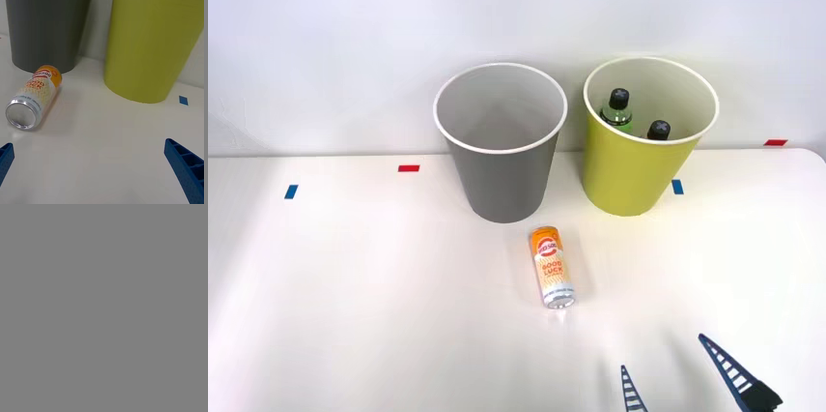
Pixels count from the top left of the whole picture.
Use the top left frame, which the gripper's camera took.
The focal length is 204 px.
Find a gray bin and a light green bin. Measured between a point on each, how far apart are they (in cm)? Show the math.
Gray bin: pixel (47, 10), depth ≈ 38.2 cm
Light green bin: pixel (156, 36), depth ≈ 34.9 cm
Offset across the image ≈ 20.3 cm
Depth offset = 38.2 - 34.9 = 3.3 cm
Straight-line distance = √(offset across the image² + depth offset²) = √(20.3² + 3.3²) = 20.6 cm
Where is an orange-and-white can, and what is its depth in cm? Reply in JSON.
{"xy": [34, 96], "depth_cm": 29.4}
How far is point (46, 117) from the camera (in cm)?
33.7
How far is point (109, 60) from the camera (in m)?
0.44
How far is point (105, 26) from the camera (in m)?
0.54
